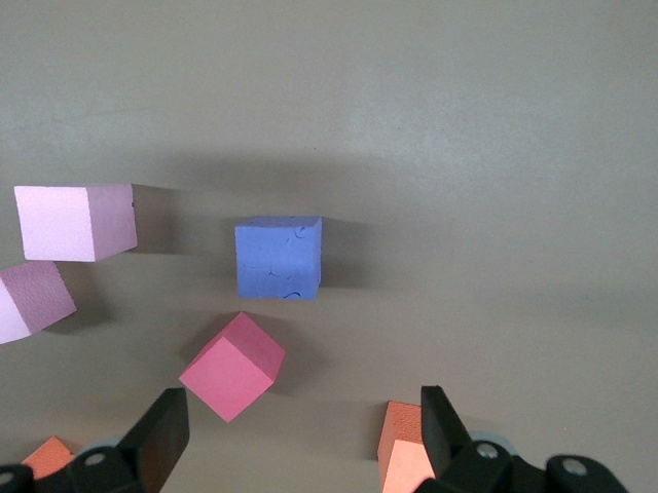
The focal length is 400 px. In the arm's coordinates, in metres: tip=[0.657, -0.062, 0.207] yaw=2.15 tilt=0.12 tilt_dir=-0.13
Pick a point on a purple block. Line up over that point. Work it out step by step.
Purple block: pixel (35, 298)
Where the gripper would land: (334, 266)
Error right in the picture ≈ -0.264 m
Error up in the picture ≈ -0.021 m
Picture right, in the arm's axes = (cos(yaw), sin(yaw)) = (cos(2.15), sin(2.15)) = (-0.547, 0.837)
Picture up, in the arm's axes = (-sin(yaw), cos(yaw)) = (-0.837, -0.547)
Move = error right × picture right + error up × picture up = -0.264 × (-0.547, 0.837) + (-0.021) × (-0.837, -0.547) = (0.162, -0.209) m
New position = tip + move = (0.657, -0.062) + (0.162, -0.209) = (0.819, -0.271) m
Distance to move = √(0.162² + (-0.209)²) = 0.264 m
Lined up before the move (within 0.02 m)? 0.264 ≥ 0.02, so no
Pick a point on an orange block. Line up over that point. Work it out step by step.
Orange block: pixel (405, 467)
Where the gripper would land: (334, 266)
Error right in the picture ≈ 0.064 m
Error up in the picture ≈ -0.166 m
Picture right, in the arm's axes = (cos(yaw), sin(yaw)) = (cos(2.15), sin(2.15)) = (-0.547, 0.837)
Picture up, in the arm's axes = (-sin(yaw), cos(yaw)) = (-0.837, -0.547)
Move = error right × picture right + error up × picture up = 0.064 × (-0.547, 0.837) + (-0.166) × (-0.837, -0.547) = (0.104, 0.144) m
New position = tip + move = (0.657, -0.062) + (0.104, 0.144) = (0.761, 0.082) m
Distance to move = √(0.104² + 0.144²) = 0.178 m
Lined up before the move (within 0.02 m)? 0.178 ≥ 0.02, so no
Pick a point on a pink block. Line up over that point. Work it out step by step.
Pink block: pixel (236, 367)
Where the gripper would land: (334, 266)
Error right in the picture ≈ -0.079 m
Error up in the picture ≈ -0.073 m
Picture right, in the arm's axes = (cos(yaw), sin(yaw)) = (cos(2.15), sin(2.15)) = (-0.547, 0.837)
Picture up, in the arm's axes = (-sin(yaw), cos(yaw)) = (-0.837, -0.547)
Move = error right × picture right + error up × picture up = -0.079 × (-0.547, 0.837) + (-0.073) × (-0.837, -0.547) = (0.104, -0.026) m
New position = tip + move = (0.657, -0.062) + (0.104, -0.026) = (0.761, -0.088) m
Distance to move = √(0.104² + (-0.026)²) = 0.107 m
Lined up before the move (within 0.02 m)? 0.107 ≥ 0.02, so no
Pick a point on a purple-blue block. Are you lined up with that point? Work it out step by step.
Purple-blue block: pixel (278, 247)
Where the gripper would land: (334, 266)
Error right in the picture ≈ -0.040 m
Error up in the picture ≈ 0.031 m
Picture right, in the arm's axes = (cos(yaw), sin(yaw)) = (cos(2.15), sin(2.15)) = (-0.547, 0.837)
Picture up, in the arm's axes = (-sin(yaw), cos(yaw)) = (-0.837, -0.547)
Move = error right × picture right + error up × picture up = -0.040 × (-0.547, 0.837) + 0.031 × (-0.837, -0.547) = (-0.004, -0.050) m
New position = tip + move = (0.657, -0.062) + (-0.004, -0.050) = (0.653, -0.112) m
Distance to move = √((-0.004)² + (-0.050)²) = 0.050 m
Lined up (within 0.02 m)? 0.050 ≥ 0.02, so no
